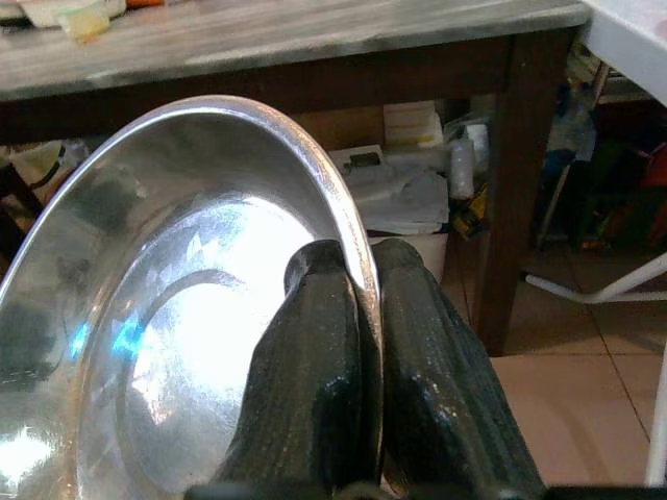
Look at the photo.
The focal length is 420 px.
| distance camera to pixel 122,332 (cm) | 17 |
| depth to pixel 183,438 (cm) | 13 |
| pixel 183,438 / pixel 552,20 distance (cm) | 51 |
